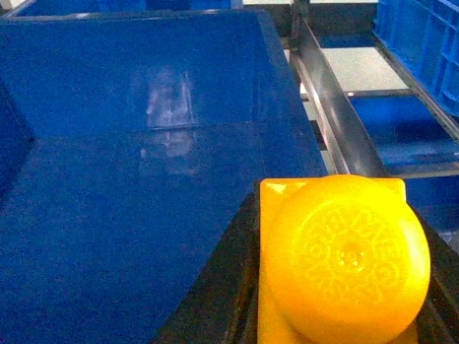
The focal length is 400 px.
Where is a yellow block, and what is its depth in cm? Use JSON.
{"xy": [346, 254], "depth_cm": 6.4}
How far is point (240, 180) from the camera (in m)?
0.495
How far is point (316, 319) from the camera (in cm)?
6.2
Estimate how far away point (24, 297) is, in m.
0.374
